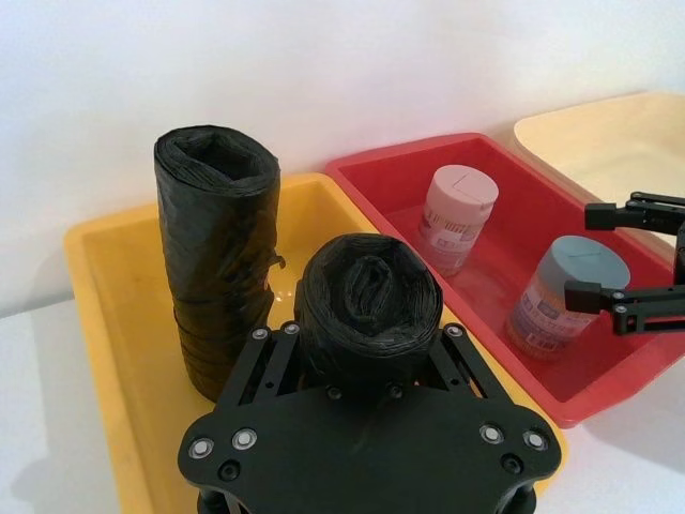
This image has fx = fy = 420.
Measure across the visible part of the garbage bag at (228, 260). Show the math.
Real span: about 4.9 cm
Opposite edges: (166, 266), (277, 256)
Span in pixels = sqrt((277 - 166)^2 + (266 - 256)^2) = 111 px
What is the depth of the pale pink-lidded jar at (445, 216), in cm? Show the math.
Real span: about 4.9 cm
Opposite edges: (424, 207), (480, 231)
Span in pixels = sqrt((480 - 424)^2 + (231 - 207)^2) = 61 px
Depth = focal length * real span / span in pixels = 420 * 4.9 / 61 = 33.7 cm
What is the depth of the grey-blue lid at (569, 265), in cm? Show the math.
Real span: about 5.4 cm
Opposite edges: (537, 270), (621, 258)
Span in pixels = sqrt((621 - 537)^2 + (270 - 258)^2) = 85 px
Depth = focal length * real span / span in pixels = 420 * 5.4 / 85 = 26.7 cm
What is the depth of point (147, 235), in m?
0.280
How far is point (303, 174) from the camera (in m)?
0.334
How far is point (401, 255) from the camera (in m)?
0.144
